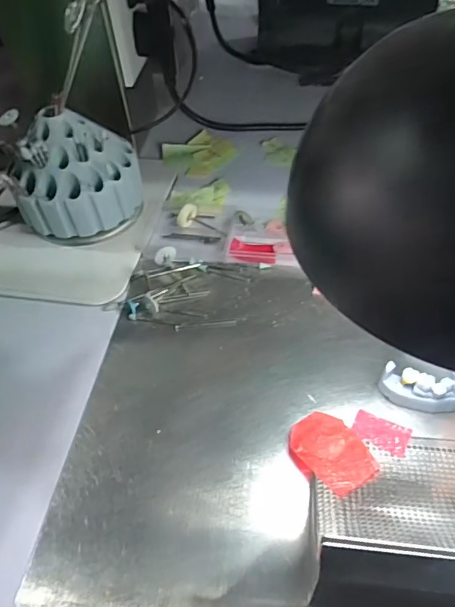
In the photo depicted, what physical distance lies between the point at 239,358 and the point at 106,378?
0.301ft

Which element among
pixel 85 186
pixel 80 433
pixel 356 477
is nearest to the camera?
pixel 356 477

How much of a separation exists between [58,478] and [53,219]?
0.690 feet

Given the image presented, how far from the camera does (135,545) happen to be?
0.838 feet

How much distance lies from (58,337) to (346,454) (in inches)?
8.71

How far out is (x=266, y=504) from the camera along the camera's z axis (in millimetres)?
264

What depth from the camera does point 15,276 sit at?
1.353ft

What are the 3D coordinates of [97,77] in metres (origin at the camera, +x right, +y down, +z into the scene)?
(-0.140, -0.244, 0.566)

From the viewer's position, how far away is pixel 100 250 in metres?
0.424

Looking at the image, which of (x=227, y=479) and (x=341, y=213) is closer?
(x=341, y=213)

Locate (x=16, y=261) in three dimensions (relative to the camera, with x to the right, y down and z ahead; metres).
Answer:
(-0.177, -0.034, 0.424)

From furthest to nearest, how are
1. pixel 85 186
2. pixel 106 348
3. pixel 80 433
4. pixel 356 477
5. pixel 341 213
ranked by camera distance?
pixel 85 186 > pixel 106 348 > pixel 80 433 > pixel 356 477 > pixel 341 213

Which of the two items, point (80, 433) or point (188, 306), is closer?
point (80, 433)

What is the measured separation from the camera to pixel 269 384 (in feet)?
1.048

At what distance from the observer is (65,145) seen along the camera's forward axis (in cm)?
39.0

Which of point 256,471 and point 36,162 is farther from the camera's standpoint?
point 36,162

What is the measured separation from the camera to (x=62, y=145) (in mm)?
391

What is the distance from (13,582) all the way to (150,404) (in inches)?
4.79

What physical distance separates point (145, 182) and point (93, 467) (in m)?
0.286

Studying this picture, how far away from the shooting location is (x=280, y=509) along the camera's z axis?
0.260 meters

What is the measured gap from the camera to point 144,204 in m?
0.457

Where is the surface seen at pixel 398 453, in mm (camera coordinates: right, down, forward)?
(102, 89, 273)

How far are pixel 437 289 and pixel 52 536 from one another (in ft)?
0.775
